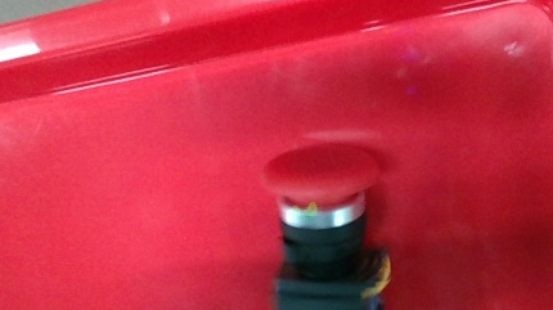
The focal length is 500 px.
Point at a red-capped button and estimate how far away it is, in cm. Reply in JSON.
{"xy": [326, 175], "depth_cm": 16.8}
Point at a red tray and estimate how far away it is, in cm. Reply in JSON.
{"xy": [494, 50], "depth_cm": 16.5}
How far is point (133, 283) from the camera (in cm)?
20.8
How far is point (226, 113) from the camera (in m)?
0.185
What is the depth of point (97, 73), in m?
0.183
